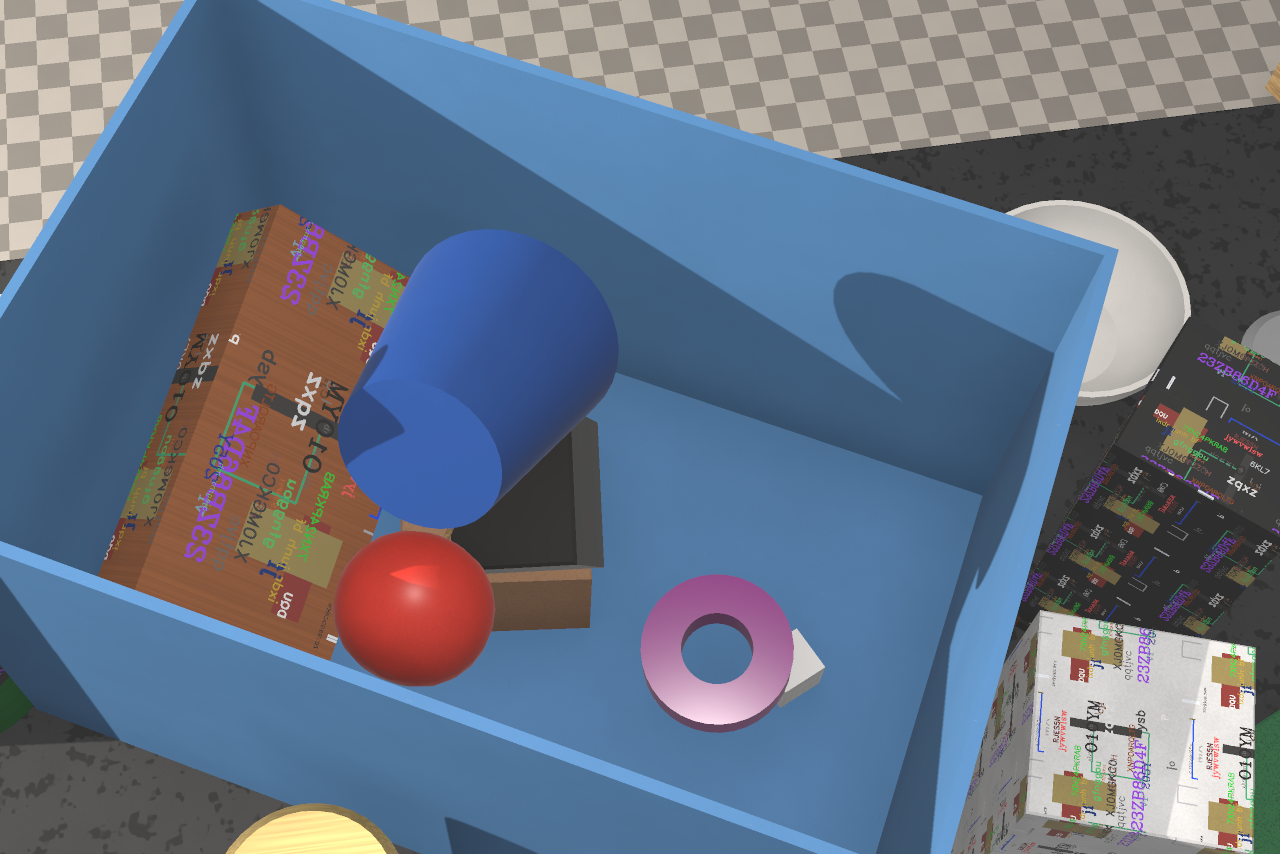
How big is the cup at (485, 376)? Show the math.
Real span ≈ 11.6 cm
Edges: (411, 523), (552, 248)
Span in the image = √((552 - 411)² + (523 - 248)²) = 309 px
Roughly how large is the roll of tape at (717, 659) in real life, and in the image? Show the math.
Real span ≈ 7.0 cm
Edges: (717, 575), (717, 732)
Span in the image = 732 - 575 = 157 px
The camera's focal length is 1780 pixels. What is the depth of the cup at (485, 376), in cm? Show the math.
Depth = focal length · real span / span in the image = 1780 · 11.6 / 309 = 66.8 cm
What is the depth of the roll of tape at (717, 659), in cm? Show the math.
Depth = focal length · real span / span in the image = 1780 · 7.0 / 157 = 79.4 cm
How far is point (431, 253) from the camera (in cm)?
68.0
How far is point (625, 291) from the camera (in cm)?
82.0
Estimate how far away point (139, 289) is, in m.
0.750
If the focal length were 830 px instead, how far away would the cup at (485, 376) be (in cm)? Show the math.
Depth = focal length · real span / span in the image = 830 · 11.6 / 309 = 31.2 cm
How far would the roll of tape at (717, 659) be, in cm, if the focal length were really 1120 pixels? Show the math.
Depth = focal length · real span / span in the image = 1120 · 7.0 / 157 = 49.9 cm
